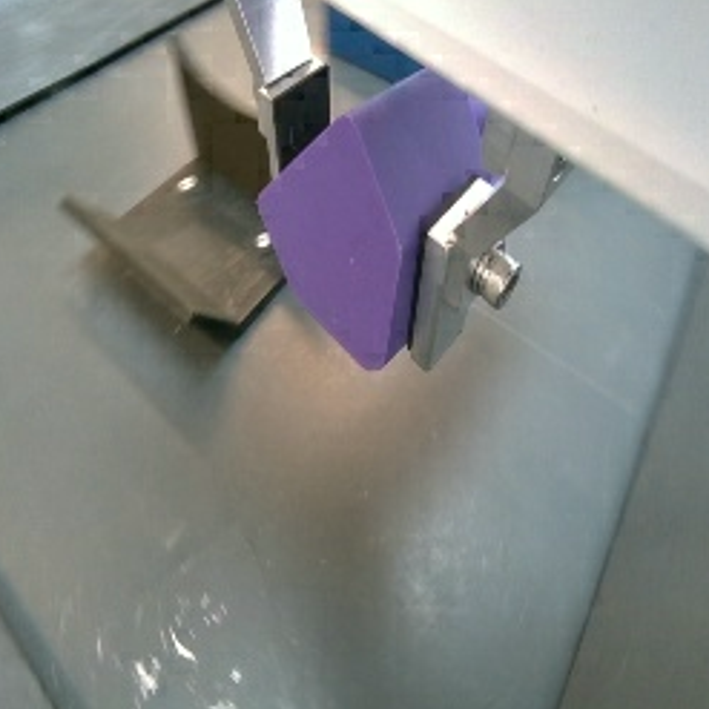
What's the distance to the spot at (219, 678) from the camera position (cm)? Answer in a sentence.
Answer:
The spot at (219, 678) lies at roughly 18.0 cm from the camera.
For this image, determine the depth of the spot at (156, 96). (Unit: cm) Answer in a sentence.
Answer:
Measured from the camera, the spot at (156, 96) is 39.5 cm away.
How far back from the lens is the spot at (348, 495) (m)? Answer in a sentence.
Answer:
The range from the camera to the spot at (348, 495) is 0.220 m.
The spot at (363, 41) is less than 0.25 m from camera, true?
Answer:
No
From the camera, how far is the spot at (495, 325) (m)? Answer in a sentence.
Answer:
The z-distance from the camera to the spot at (495, 325) is 0.274 m.
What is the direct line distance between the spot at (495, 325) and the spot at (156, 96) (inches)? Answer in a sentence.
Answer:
distance from the spot at (495, 325) to the spot at (156, 96) is roughly 13.1 in
